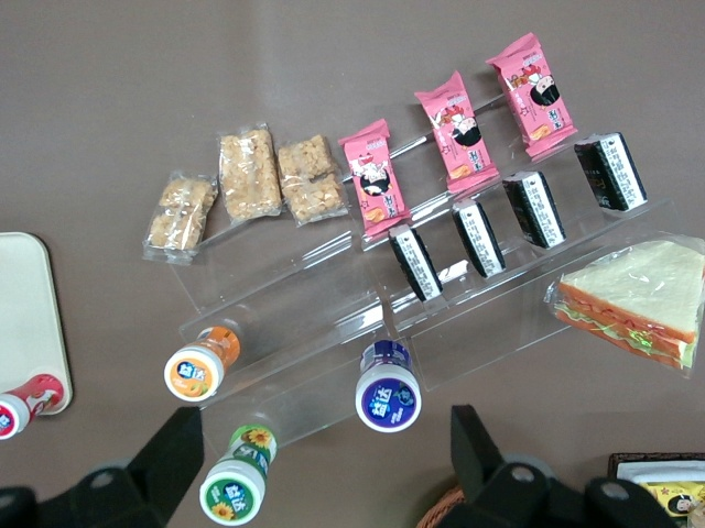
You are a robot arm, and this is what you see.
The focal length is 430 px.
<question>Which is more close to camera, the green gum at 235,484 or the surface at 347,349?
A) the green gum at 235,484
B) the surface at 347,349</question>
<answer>A</answer>
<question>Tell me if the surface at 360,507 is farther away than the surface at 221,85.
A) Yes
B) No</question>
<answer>A</answer>
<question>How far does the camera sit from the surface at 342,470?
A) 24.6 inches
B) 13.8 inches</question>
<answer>A</answer>
